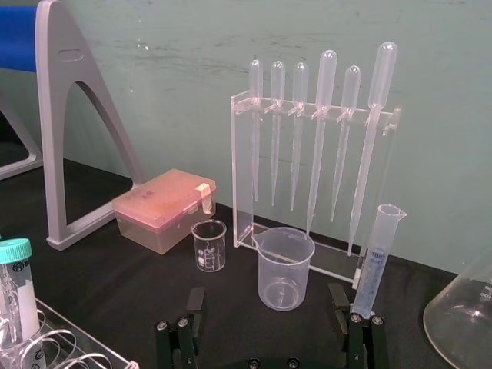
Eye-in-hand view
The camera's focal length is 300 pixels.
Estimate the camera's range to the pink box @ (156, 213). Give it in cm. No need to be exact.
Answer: 36 cm
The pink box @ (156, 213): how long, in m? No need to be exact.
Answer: 0.14 m
